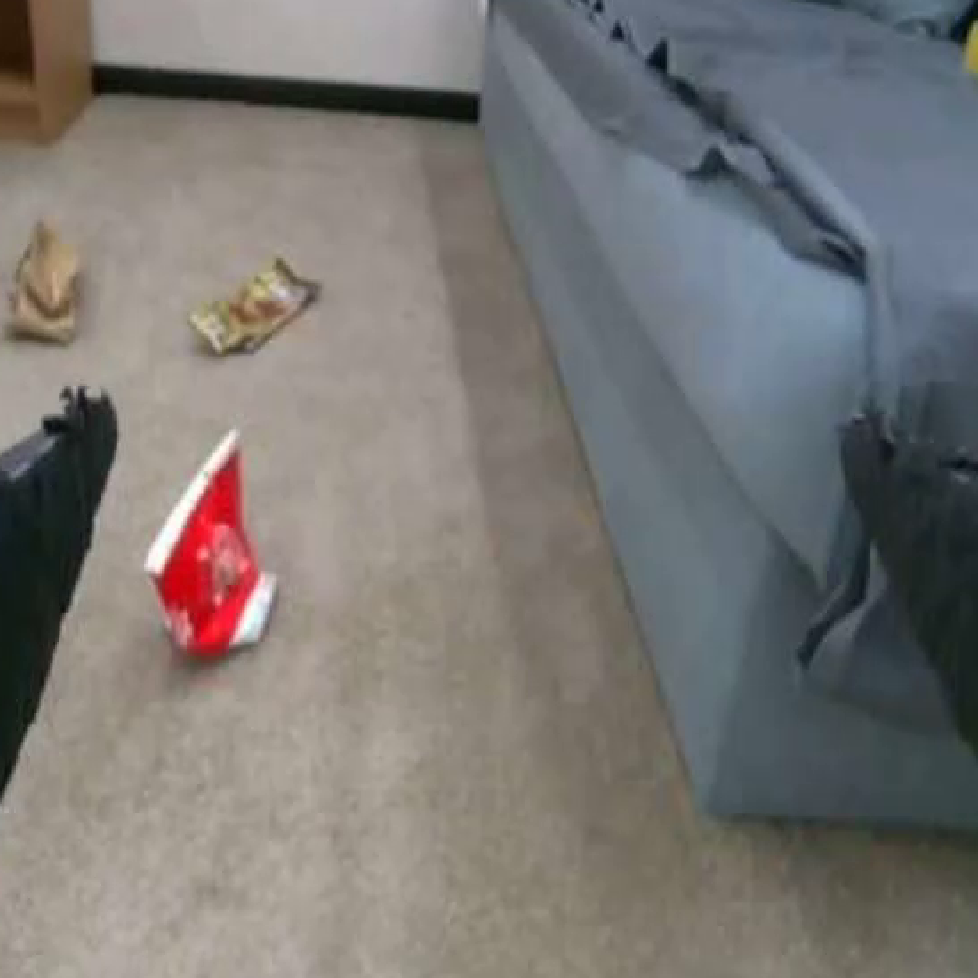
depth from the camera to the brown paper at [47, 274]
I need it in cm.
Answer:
It's roughly 104.0 cm from the lens.
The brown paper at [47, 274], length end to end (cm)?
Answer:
My estimate is 14.4 cm.
